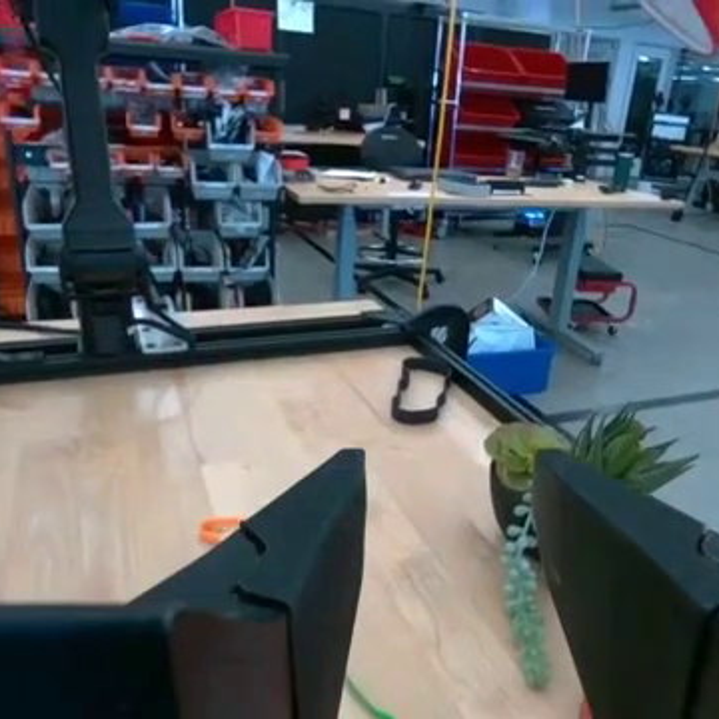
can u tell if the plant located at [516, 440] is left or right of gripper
That's right.
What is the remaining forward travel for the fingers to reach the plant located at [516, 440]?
324 mm from the fingertips.
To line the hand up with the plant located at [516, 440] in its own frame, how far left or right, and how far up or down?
The gripper should go 84 mm right and 161 mm down.
